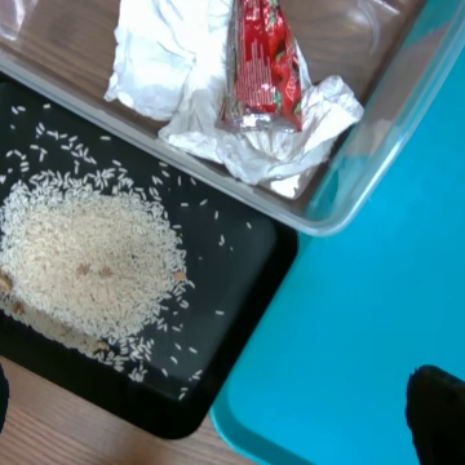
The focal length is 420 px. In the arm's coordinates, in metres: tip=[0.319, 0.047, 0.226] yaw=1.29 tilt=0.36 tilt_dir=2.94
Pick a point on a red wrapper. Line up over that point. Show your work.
Red wrapper: at (264, 94)
Going straight down, the gripper lands at: (217, 249)
Gap right in the picture ≈ 0.029 m
Gap up in the picture ≈ 0.105 m
Picture right, in the arm's axes = (cos(yaw), sin(yaw)) = (cos(1.29), sin(1.29)) = (0.277, 0.961)
Picture up, in the arm's axes = (-sin(yaw), cos(yaw)) = (-0.961, 0.277)
Move = gap right * picture right + gap up * picture up = 0.029 * (0.277, 0.961) + 0.105 * (-0.961, 0.277) = (-0.093, 0.057) m
Goal = tip + move = (0.319, 0.047) + (-0.093, 0.057) = (0.226, 0.104) m
Length of the move = sqrt((-0.093)^2 + 0.057^2) = 0.109 m
Already lined up (within 0.02 m)? 0.109 >= 0.02, so no
